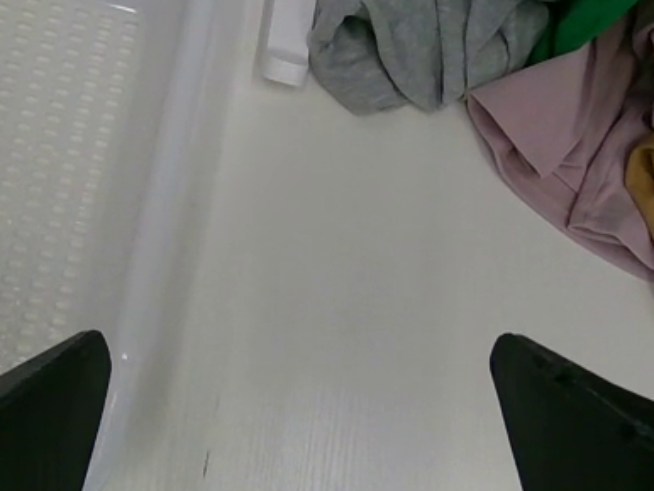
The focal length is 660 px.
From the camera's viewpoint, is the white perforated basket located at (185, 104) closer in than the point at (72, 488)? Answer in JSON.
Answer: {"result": false}
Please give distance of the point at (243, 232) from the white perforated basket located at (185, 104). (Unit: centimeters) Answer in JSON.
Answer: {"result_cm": 12}
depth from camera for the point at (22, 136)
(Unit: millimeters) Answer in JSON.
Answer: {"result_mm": 405}
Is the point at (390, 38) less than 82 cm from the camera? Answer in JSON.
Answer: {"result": true}
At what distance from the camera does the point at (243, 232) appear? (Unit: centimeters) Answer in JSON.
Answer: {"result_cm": 43}
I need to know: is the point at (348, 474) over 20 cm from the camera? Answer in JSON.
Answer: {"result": true}
